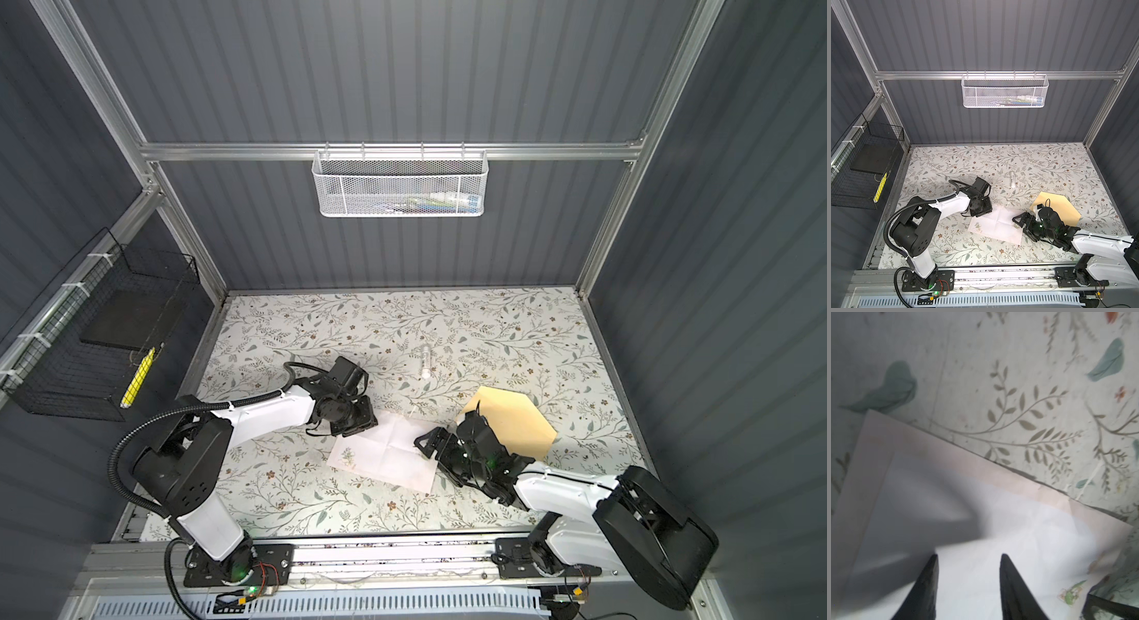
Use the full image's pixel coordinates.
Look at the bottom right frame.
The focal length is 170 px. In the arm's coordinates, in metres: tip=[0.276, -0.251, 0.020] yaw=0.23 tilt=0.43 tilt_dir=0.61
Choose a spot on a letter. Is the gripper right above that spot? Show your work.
Letter: pixel (1029, 530)
Going straight down, the gripper lands at: (959, 549)
Gap right in the image ≈ 0.055 m
Gap up in the image ≈ -0.004 m
Image right, in the arm's axes = (cos(yaw), sin(yaw)) = (cos(0.23), sin(0.23)) = (0.974, 0.228)
Image up, in the arm's axes = (-sin(yaw), cos(yaw)) = (-0.228, 0.974)
Move = gap right × image right + gap up × image up = 0.055 × (0.974, 0.228) + (-0.004) × (-0.228, 0.974) = (0.054, 0.009) m
New position = tip + move = (0.276, -0.251) + (0.054, 0.009) = (0.330, -0.242) m
Distance to move = √(0.054² + 0.009²) = 0.055 m
Lined up (within 0.02 m)? 0.055 ≥ 0.02, so no
